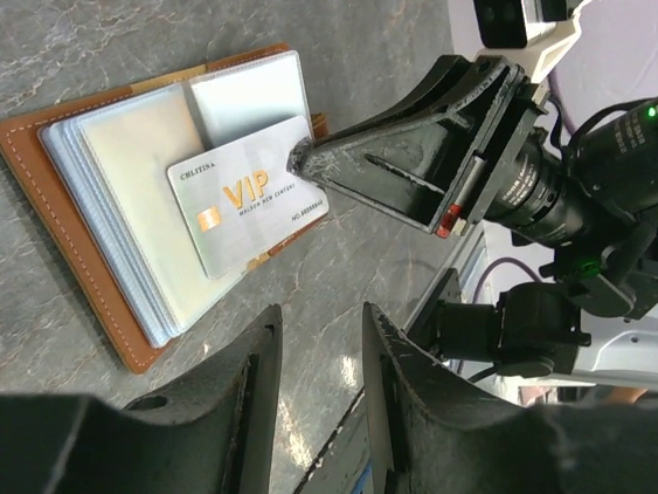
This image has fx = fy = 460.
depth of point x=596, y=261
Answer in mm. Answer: ~307 millimetres
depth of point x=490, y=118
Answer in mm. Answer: ~247 millimetres
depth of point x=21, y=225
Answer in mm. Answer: ~153 millimetres
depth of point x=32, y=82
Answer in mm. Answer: ~157 millimetres
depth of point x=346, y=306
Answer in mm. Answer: ~349 millimetres
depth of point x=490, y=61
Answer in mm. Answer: ~249 millimetres
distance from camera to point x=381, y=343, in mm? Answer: ~106 millimetres
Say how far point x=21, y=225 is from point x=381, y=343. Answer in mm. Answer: ~129 millimetres
